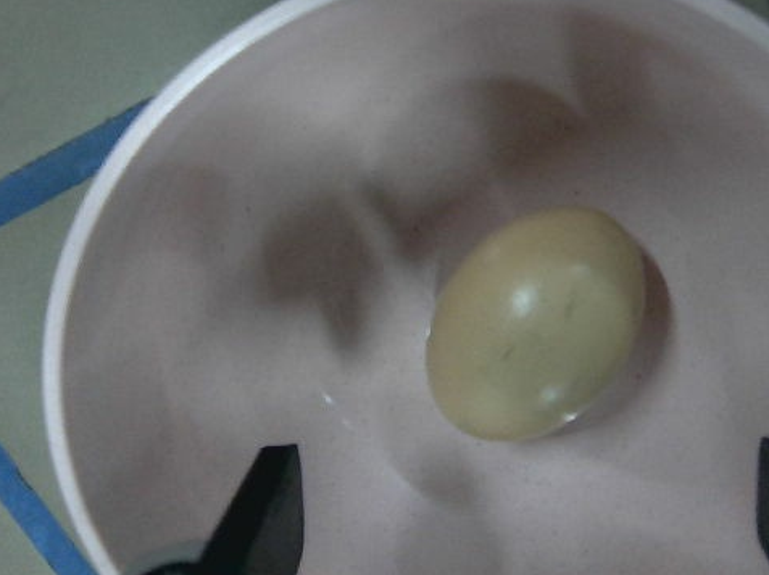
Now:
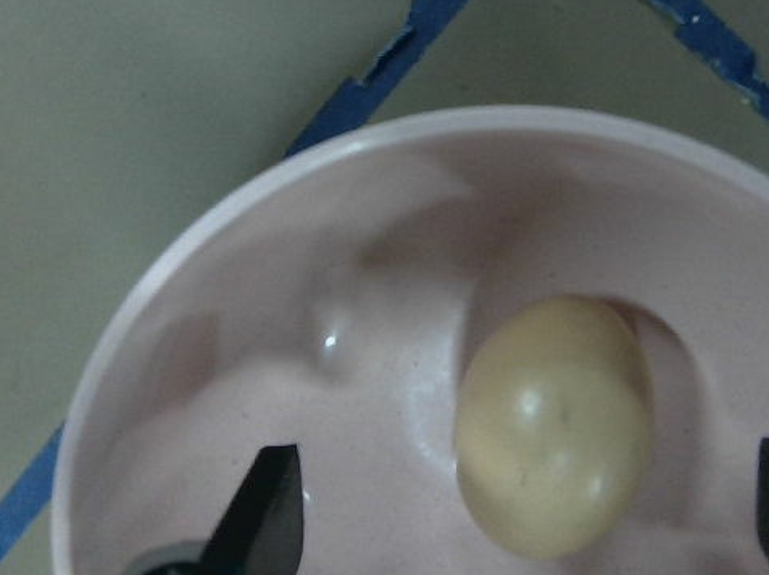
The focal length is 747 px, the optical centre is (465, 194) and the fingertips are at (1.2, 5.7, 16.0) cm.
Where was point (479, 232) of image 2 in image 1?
[527, 128]
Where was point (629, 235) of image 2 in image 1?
[669, 178]
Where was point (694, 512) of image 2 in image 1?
[616, 448]
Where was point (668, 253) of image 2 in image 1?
[700, 206]
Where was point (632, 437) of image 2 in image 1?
[613, 352]
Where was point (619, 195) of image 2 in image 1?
[676, 125]
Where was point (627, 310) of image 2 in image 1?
[637, 245]
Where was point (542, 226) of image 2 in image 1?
[589, 143]
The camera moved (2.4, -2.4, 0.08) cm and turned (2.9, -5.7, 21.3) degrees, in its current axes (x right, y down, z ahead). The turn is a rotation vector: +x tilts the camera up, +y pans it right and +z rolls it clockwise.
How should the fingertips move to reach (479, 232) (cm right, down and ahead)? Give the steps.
In image 1: (527, 128)
Lens distortion: small
Without the rotation = (527, 128) rotated by (-2.9, 5.7, -21.3) degrees = (579, 133)
Shift in x = 579 - 479 = 100 px
Pixels from centre = 579 - 465 = 114 px
Depth = (focal length * move right - pixels from centre * move ahead) / shift = (747 * 2.4 - 114 * 0.08) / 100 = (1792.8 - 9.12) / 100 = 1783.68 / 100 = 17.8 cm
Right of the camera = (x - centre x) * depth / focal length = (479 - 465) * 17.8 / 747 = 0.3 cm
Down from the camera = (y - centre y) * depth / focal length = (232 - 194) * 17.8 / 747 = 0.9 cm
From the fingertips = (right, down, depth) - fingertips = (0.3, 0.9, 17.8) - (1.2, 5.7, 16.0) = (-0.9, -4.8, 1.8) cm
Between the fingers? no
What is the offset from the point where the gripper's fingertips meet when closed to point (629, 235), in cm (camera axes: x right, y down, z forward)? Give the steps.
In image 1: (669, 178)
Lens distortion: small
Without the rotation = (669, 178) rotated by (-2.9, 5.7, -21.3) degrees = (735, 126)
Shift in y = 126 - 235 = -109 px
Pixels from centre = 126 - 194 = -68 px
Depth = (focal length * move down - pixels from centre * move ahead) / shift = (747 * (-2.4) - (-68) * 0.08) / (-109) = (-1792.8 - (-5.44)) / (-109) = -1787.36 / (-109) = 16.4 cm
Right of the camera = (x - centre x) * depth / focal length = (629 - 465) * 16.4 / 747 = 3.6 cm
Down from the camera = (y - centre y) * depth / focal length = (235 - 194) * 16.4 / 747 = 0.9 cm
From the fingertips = (right, down, depth) - fingertips = (3.6, 0.9, 16.4) - (1.2, 5.7, 16.0) = (2.4, -4.8, 0.4) cm
Between the fingers? no
